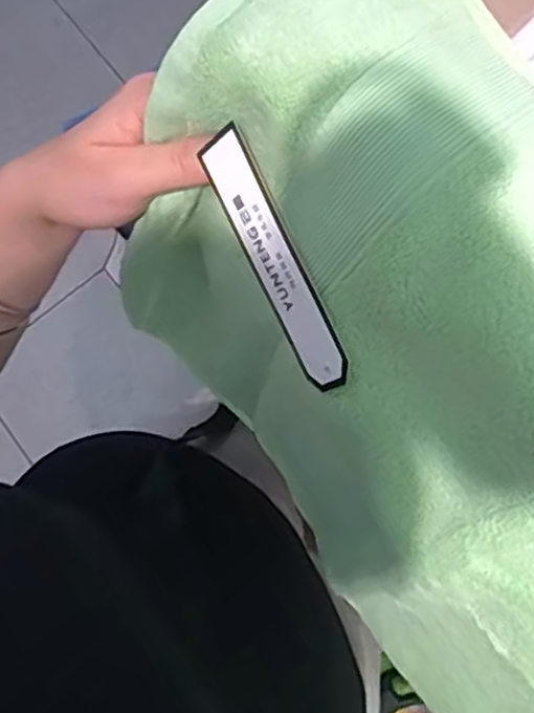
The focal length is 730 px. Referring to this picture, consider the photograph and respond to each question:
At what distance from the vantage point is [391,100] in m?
0.209

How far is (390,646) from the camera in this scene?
381mm

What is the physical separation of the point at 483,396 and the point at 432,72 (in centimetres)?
9.9

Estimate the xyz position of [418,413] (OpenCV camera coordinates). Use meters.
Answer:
(0.051, 0.018, 0.247)

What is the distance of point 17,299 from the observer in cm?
37.6

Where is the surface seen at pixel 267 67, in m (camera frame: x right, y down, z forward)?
(0.000, -0.092, 0.221)

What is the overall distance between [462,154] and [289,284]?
7.9 cm

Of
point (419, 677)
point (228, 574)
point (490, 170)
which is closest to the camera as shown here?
point (490, 170)

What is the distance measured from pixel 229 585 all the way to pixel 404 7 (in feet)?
1.182

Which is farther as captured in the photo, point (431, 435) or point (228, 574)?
point (228, 574)

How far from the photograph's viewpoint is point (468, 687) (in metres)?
0.325

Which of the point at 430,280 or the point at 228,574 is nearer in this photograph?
the point at 430,280

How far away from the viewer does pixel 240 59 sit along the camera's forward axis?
0.737 ft

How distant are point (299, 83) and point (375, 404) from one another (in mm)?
110

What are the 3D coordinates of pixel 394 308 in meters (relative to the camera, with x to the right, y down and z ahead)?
(0.040, -0.016, 0.226)

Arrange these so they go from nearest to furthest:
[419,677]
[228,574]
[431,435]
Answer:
[431,435] → [419,677] → [228,574]

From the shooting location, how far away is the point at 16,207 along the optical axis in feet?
1.047

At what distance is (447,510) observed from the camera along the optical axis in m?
0.259

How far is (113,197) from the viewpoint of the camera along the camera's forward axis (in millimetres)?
283

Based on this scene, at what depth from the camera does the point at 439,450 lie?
0.807 feet

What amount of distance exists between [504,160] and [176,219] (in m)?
0.152

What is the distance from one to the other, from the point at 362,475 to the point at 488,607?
6.2 centimetres
